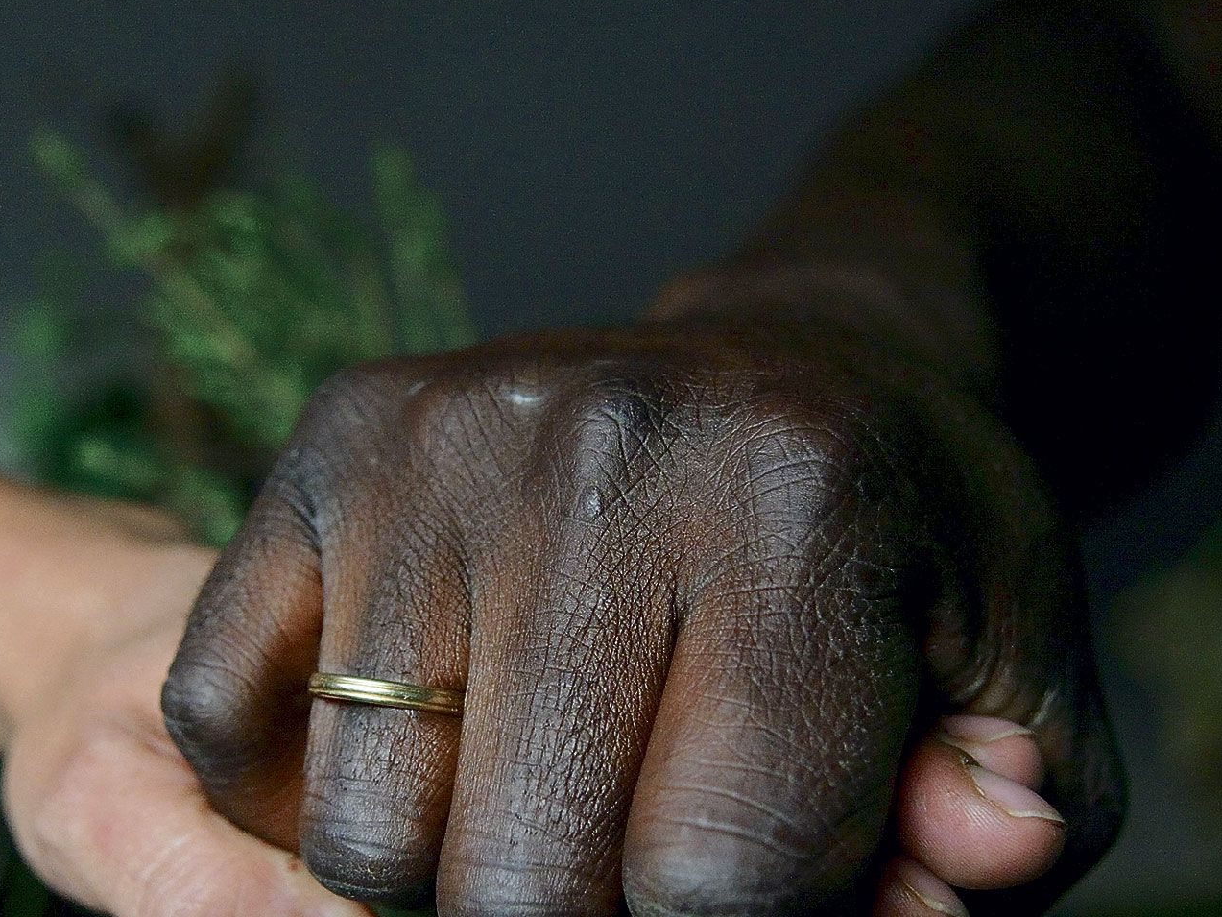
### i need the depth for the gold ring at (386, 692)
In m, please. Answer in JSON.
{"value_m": 0.286}

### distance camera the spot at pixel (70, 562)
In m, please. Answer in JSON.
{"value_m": 0.382}

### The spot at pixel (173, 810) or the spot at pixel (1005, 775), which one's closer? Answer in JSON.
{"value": "spot at pixel (1005, 775)"}

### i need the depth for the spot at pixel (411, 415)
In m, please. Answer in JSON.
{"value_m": 0.295}

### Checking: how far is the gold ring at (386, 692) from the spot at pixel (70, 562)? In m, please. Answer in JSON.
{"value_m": 0.115}

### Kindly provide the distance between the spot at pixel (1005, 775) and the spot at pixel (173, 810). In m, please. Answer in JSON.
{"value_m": 0.126}

